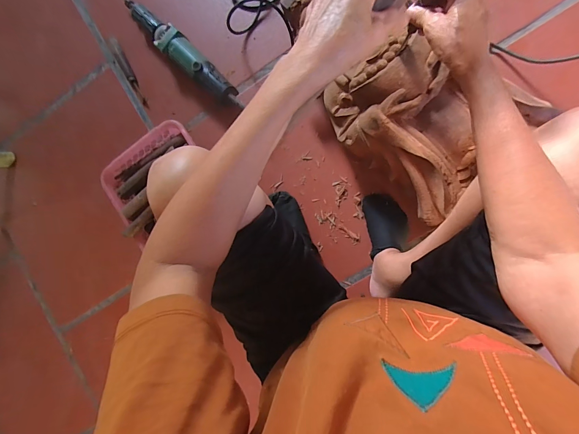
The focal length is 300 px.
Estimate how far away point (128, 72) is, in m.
0.727
